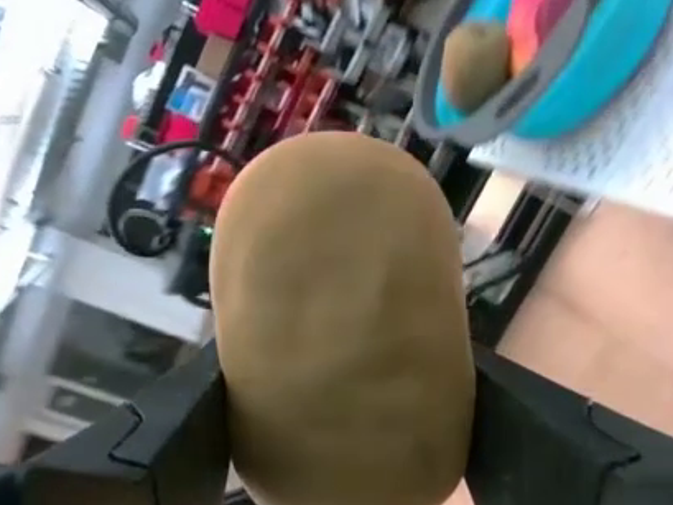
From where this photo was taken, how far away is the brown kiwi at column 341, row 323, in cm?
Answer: about 8.5 cm
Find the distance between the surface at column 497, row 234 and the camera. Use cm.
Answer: about 62.6 cm
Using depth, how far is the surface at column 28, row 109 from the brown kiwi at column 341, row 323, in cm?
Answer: about 440.3 cm
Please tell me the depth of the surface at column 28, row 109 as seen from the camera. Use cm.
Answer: about 370.7 cm
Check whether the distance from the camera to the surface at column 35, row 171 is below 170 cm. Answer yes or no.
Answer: no
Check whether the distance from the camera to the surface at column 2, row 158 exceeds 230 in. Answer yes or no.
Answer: no
